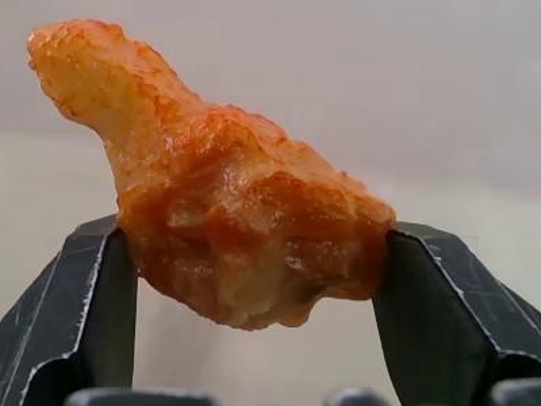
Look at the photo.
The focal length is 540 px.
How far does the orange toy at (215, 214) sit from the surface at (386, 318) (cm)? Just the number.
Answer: 3.5
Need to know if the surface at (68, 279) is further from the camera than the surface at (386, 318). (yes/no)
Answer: No.
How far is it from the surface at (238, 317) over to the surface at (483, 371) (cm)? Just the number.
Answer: 3.6
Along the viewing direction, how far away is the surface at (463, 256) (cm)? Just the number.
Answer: 7.8
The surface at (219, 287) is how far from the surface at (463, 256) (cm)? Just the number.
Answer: 3.6
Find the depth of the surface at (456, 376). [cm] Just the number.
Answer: 7.1
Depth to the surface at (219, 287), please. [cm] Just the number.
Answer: 8.3
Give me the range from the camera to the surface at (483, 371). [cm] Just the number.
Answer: 6.6
